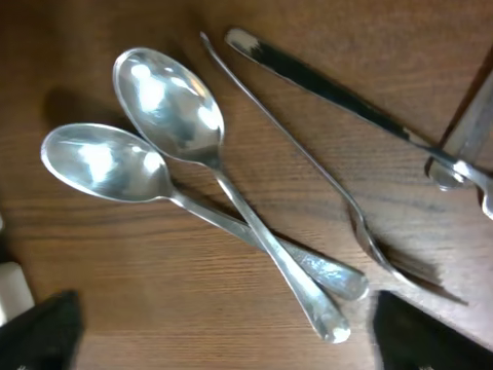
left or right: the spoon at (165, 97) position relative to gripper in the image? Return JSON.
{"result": "left"}
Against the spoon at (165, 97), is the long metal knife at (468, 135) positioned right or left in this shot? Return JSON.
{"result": "right"}
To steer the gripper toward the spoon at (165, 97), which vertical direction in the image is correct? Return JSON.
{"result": "up"}
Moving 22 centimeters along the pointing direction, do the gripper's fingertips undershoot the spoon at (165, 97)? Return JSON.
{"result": false}
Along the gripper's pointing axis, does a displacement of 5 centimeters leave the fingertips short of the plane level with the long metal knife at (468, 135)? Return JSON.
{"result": true}
